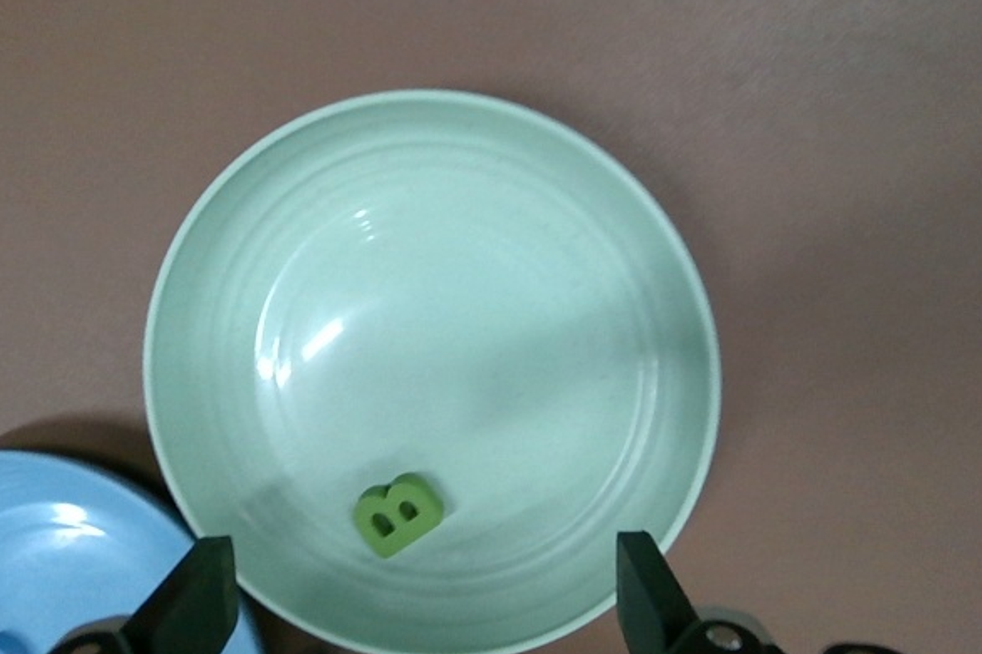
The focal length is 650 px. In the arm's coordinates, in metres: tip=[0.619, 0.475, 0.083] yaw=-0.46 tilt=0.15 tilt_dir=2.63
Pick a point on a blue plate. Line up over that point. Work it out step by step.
Blue plate: pixel (51, 547)
Going straight down, the gripper lands at: (472, 442)
Error right in the picture ≈ -0.180 m
Error up in the picture ≈ -0.051 m
Picture right, in the arm's axes = (cos(yaw), sin(yaw)) = (cos(-0.46), sin(-0.46)) = (0.896, -0.444)
Picture up, in the arm's axes = (-sin(yaw), cos(yaw)) = (0.444, 0.896)
Move = error right * picture right + error up * picture up = -0.180 * (0.896, -0.444) + (-0.051) * (0.444, 0.896) = (-0.184, 0.034) m
Target = tip + move = (0.619, 0.475) + (-0.184, 0.034) = (0.435, 0.509) m
Length of the move = sqrt((-0.184)^2 + 0.034^2) = 0.187 m
Lined up to begin with (within 0.02 m)? 0.187 >= 0.02, so no
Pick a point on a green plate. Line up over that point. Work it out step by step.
Green plate: pixel (425, 286)
Going straight down, the gripper lands at: (472, 442)
Error right in the picture ≈ -0.017 m
Error up in the picture ≈ 0.059 m
Picture right, in the arm's axes = (cos(yaw), sin(yaw)) = (cos(-0.46), sin(-0.46)) = (0.896, -0.444)
Picture up, in the arm's axes = (-sin(yaw), cos(yaw)) = (0.444, 0.896)
Move = error right * picture right + error up * picture up = -0.017 * (0.896, -0.444) + 0.059 * (0.444, 0.896) = (0.011, 0.060) m
Target = tip + move = (0.619, 0.475) + (0.011, 0.060) = (0.630, 0.535) m
Length of the move = sqrt(0.011^2 + 0.060^2) = 0.061 m
Lined up to begin with (within 0.02 m)? 0.061 >= 0.02, so no
